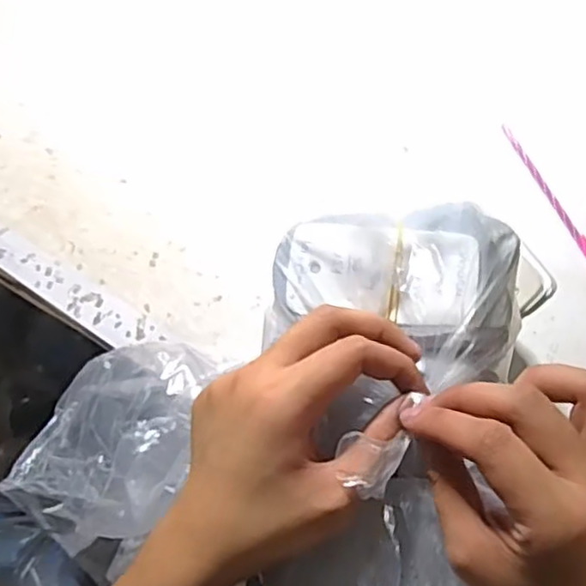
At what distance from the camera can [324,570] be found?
32.2 cm

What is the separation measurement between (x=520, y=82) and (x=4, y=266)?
0.570 metres

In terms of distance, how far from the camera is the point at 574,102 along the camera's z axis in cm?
65.6

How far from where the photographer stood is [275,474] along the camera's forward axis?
301 mm

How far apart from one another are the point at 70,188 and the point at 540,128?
492 mm

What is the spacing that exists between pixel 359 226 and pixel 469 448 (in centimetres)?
14.5

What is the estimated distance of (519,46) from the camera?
2.297 ft

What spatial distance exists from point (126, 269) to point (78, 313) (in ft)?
0.206

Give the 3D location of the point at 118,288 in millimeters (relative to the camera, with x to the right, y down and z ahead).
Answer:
(-166, -5, 690)

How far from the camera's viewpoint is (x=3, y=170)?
2.480ft

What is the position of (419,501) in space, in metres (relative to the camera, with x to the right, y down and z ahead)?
(0.064, 0.103, 0.325)

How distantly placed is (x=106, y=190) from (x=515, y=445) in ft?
1.841

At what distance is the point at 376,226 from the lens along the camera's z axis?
36.7 centimetres

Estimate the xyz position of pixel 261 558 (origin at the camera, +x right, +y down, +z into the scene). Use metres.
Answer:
(-0.012, 0.120, 0.307)

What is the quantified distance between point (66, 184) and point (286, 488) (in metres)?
0.533

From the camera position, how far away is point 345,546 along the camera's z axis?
1.044 ft

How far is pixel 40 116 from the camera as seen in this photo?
76.0cm

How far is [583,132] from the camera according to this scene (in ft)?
2.111
